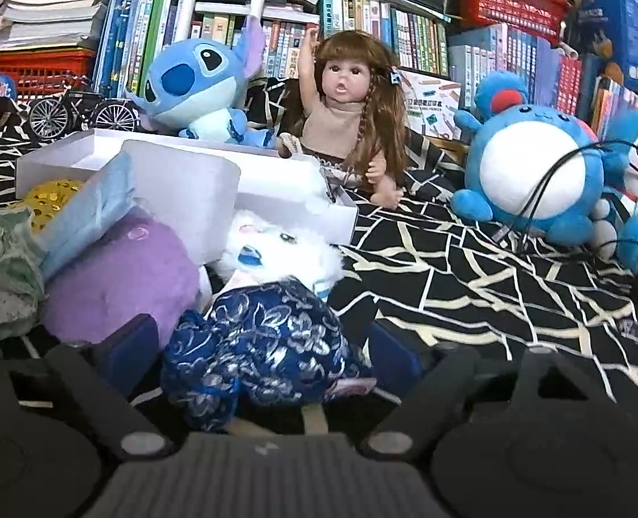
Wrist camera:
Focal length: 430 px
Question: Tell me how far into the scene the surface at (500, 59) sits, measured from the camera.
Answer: About 63 cm

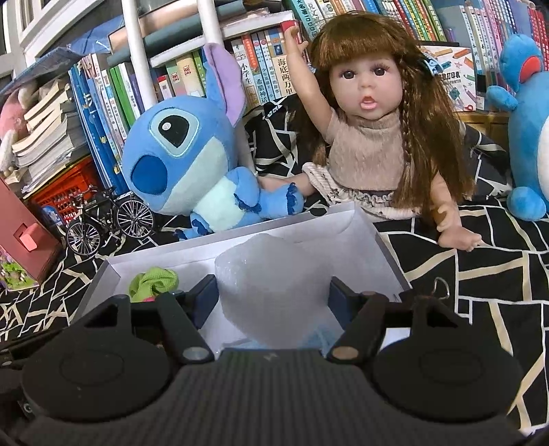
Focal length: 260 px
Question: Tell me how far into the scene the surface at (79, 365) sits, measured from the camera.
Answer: About 4 cm

